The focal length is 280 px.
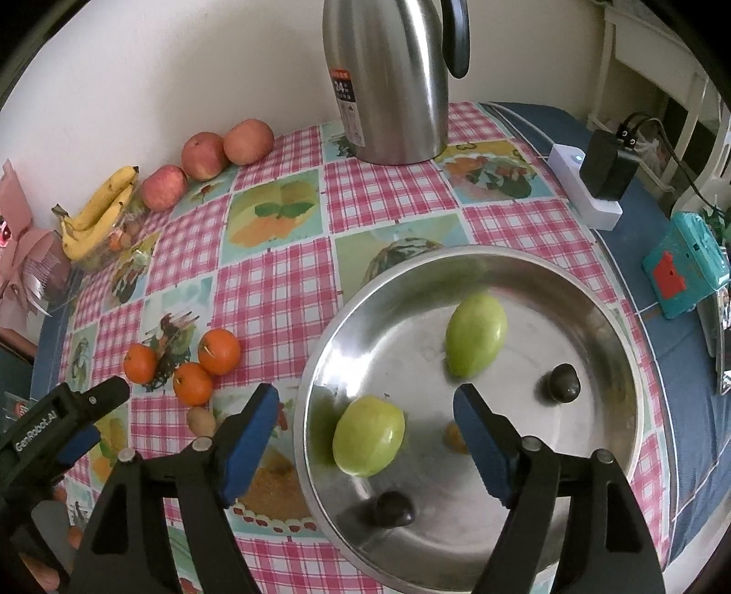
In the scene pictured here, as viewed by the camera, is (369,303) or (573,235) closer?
(369,303)

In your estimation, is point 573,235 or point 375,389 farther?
point 573,235

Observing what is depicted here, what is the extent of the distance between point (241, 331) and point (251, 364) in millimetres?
33

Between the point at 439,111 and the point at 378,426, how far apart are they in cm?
30.0

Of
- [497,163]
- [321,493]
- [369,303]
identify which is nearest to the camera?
[321,493]

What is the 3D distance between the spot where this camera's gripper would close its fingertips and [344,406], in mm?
55

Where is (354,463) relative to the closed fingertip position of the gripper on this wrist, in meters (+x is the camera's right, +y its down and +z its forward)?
(-0.007, 0.046, 0.012)

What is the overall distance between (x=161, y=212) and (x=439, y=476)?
511 millimetres

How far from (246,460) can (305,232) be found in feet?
0.727

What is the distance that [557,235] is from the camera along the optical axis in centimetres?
21.1

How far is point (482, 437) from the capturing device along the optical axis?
77 mm

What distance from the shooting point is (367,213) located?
0.828ft

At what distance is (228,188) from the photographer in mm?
321

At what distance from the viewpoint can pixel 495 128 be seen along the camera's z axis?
293 millimetres

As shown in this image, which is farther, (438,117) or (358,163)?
(358,163)

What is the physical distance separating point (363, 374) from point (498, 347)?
0.297ft

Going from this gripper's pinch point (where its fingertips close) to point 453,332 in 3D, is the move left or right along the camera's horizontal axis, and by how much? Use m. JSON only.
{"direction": "right", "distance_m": 0.054}

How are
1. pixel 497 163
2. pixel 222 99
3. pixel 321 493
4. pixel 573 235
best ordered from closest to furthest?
1. pixel 321 493
2. pixel 573 235
3. pixel 497 163
4. pixel 222 99

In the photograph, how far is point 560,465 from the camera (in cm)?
5.5

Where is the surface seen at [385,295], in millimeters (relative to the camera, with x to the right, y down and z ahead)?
(14, -13, 185)

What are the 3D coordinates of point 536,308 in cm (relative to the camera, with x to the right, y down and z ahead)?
(12.9, -0.5, 18.2)

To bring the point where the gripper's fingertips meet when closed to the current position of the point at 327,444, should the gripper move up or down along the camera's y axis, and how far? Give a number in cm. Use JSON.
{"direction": "down", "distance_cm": 4.4}

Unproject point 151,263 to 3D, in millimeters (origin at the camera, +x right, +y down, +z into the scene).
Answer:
(-285, -68, 291)

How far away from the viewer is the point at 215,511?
0.045 m

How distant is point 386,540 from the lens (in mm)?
130

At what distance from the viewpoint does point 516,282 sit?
0.601ft

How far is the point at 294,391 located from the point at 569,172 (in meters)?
0.348
